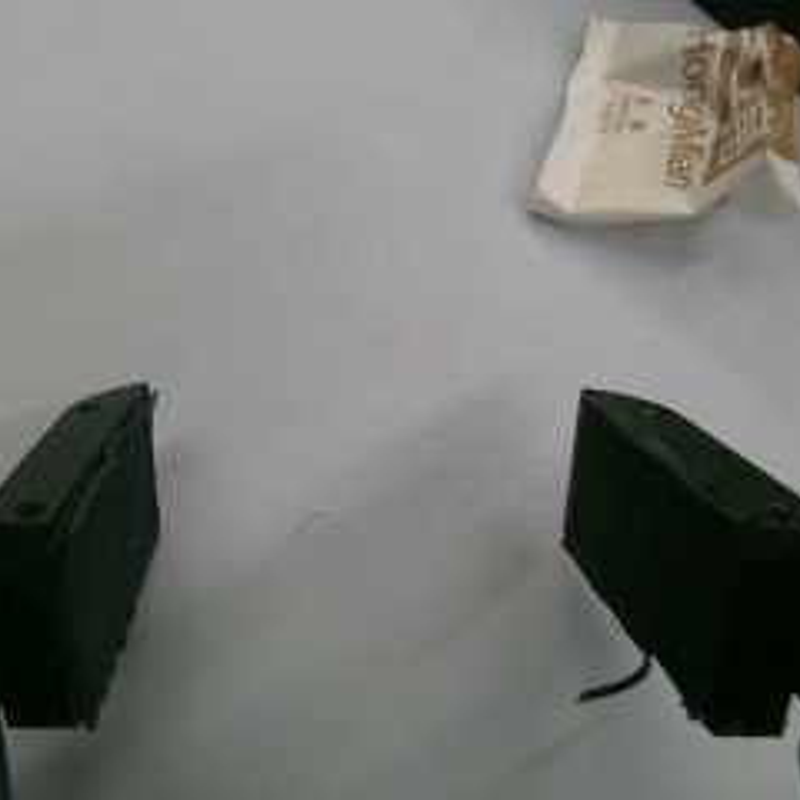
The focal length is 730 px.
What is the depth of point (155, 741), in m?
0.096
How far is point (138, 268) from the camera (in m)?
0.125
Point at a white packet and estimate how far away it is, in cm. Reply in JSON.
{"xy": [675, 138], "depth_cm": 13.6}
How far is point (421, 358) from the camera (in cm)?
12.3
